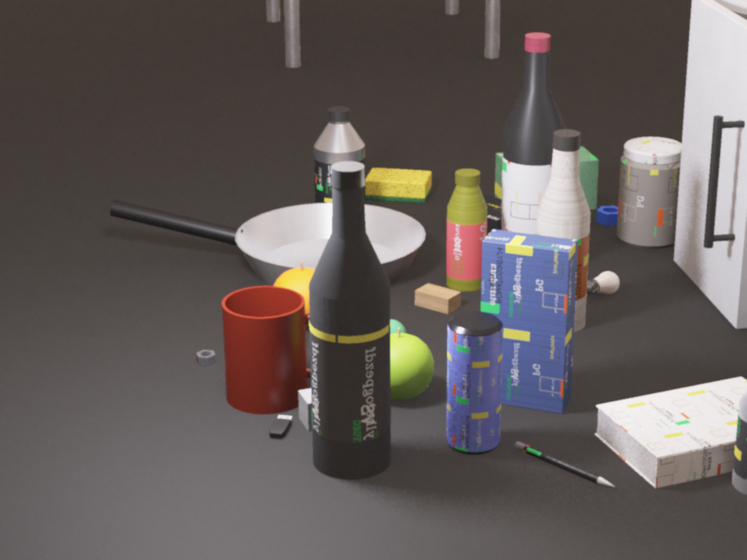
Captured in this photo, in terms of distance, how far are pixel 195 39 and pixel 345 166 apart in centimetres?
179.7

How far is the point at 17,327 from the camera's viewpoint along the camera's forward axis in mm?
1837

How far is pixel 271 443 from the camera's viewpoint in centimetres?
156.9

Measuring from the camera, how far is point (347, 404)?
147.0cm

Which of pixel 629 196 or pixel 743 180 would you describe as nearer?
pixel 743 180

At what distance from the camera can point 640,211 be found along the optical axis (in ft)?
6.680

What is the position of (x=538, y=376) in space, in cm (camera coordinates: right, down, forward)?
(16.9, 9.9, 161.8)

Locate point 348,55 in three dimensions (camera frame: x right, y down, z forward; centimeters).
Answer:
(-4.8, -43.0, 301.5)

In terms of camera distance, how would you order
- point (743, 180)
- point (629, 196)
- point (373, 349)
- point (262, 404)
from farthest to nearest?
point (629, 196)
point (743, 180)
point (262, 404)
point (373, 349)

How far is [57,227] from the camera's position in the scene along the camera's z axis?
2148 millimetres

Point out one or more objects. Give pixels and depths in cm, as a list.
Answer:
- box (532, 315): 159.5 cm
- mug (264, 348): 160.0 cm

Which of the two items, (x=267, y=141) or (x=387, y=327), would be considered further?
(x=267, y=141)

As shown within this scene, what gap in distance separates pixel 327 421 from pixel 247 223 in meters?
0.595

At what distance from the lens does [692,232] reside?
1938 millimetres

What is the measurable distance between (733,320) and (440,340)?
1.120 feet

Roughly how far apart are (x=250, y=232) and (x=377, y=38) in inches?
47.28

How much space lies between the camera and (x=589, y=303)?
1.891 m

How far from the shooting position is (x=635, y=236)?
2.052 m
